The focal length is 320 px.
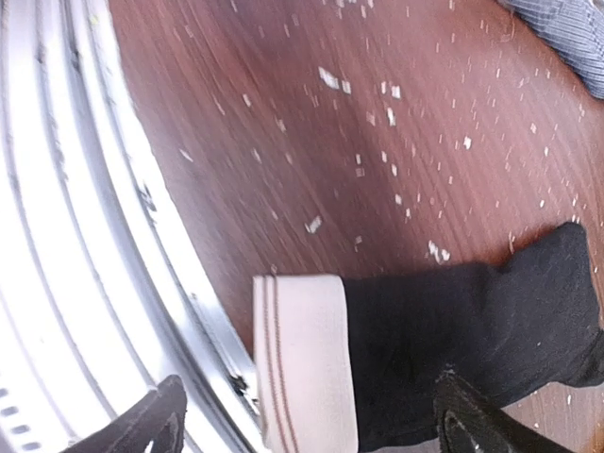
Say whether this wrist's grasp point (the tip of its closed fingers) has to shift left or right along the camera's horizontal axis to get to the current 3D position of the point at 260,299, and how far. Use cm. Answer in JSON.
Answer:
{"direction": "left", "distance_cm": 1.9}

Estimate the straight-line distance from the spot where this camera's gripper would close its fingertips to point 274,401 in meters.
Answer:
0.019

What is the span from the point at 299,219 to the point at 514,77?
185 millimetres

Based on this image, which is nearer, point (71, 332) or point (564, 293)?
point (71, 332)

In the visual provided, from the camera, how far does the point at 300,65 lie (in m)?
0.147

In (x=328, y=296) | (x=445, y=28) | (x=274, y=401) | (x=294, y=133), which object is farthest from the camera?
(x=445, y=28)

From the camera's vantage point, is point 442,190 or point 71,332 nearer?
point 71,332

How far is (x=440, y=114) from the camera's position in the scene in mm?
160

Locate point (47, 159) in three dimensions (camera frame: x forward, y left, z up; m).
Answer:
(0.119, 0.127, 0.032)

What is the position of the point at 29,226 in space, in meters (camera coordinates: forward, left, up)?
(0.115, 0.134, -0.001)

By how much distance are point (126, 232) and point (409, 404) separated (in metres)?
0.140

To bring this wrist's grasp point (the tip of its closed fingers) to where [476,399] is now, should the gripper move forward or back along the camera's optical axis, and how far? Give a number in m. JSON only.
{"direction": "back", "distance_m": 0.023}

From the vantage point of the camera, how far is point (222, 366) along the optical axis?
0.451 ft

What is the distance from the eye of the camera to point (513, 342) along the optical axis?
5.05 inches

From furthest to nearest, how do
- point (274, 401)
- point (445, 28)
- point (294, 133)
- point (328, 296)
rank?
point (445, 28)
point (294, 133)
point (328, 296)
point (274, 401)

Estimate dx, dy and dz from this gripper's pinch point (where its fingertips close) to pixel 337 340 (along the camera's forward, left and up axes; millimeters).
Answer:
(24, -10, 11)

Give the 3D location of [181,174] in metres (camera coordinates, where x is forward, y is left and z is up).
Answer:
(0.132, 0.055, 0.022)

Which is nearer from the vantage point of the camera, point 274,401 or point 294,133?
point 274,401

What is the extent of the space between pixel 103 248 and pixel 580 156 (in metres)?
0.324

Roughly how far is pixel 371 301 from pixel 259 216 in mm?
59

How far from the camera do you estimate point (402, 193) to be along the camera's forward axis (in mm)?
151

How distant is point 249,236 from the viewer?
5.35 inches

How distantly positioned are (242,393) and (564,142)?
27.3 cm

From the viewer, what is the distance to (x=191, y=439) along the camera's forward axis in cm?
12.3

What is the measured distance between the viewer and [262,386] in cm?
10.5

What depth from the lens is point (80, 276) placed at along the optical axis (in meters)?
0.120

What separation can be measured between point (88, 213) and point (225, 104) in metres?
0.081
